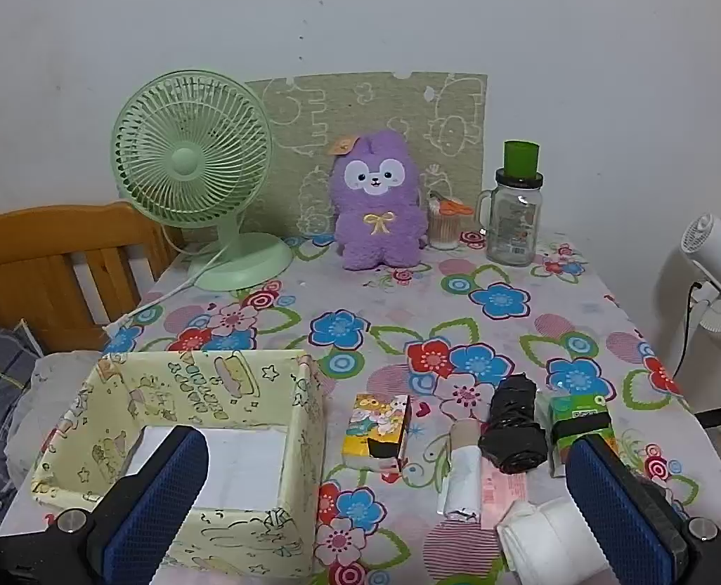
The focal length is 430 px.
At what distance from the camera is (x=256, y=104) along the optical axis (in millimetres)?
496

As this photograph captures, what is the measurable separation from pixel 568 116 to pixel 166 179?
65.9cm

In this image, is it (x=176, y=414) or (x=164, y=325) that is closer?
(x=176, y=414)

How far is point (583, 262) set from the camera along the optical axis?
26.04 inches

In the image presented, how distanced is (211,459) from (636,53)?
901mm

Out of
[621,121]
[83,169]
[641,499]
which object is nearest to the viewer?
[641,499]

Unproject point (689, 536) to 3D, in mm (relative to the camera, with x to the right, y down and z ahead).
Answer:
(64, 48, 56)

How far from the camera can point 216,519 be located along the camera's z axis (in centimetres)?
21.7

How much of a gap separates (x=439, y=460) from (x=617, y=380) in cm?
23.3

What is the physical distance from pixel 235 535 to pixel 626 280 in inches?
35.87

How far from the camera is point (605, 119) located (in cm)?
65.9

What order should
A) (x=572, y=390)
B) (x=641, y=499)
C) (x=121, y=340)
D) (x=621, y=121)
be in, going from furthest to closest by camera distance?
(x=621, y=121), (x=121, y=340), (x=572, y=390), (x=641, y=499)

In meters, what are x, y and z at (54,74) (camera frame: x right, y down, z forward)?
(-0.617, -0.439, 0.621)

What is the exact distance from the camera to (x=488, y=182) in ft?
2.425

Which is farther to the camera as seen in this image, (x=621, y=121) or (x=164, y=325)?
(x=621, y=121)

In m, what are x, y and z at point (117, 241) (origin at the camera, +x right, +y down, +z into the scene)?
(-0.492, -0.105, 0.772)

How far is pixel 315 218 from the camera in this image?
2.585ft

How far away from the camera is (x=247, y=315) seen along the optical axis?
0.582m

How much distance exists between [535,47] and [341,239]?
1.548 ft

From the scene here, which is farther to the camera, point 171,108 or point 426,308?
point 426,308

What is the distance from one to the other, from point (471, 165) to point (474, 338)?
1.185 ft

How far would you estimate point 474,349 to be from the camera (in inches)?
19.26

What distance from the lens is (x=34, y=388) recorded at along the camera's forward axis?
0.681m
